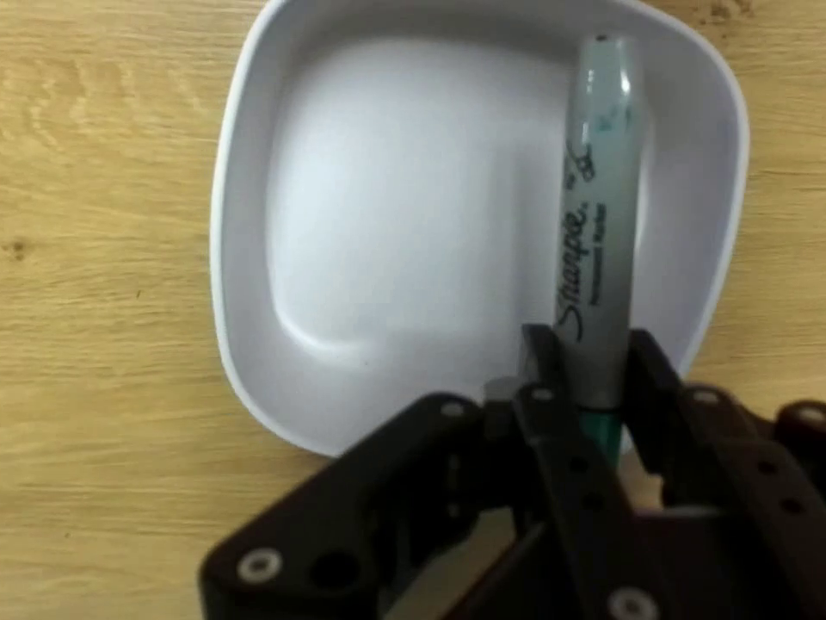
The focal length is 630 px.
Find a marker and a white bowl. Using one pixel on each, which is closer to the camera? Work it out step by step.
Marker: pixel (606, 119), depth ≈ 14.0 cm
White bowl: pixel (388, 170), depth ≈ 26.6 cm
Comparison: 14.0 < 26.6
Closer: marker
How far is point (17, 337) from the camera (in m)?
0.271
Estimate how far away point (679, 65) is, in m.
0.219
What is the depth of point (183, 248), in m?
0.268
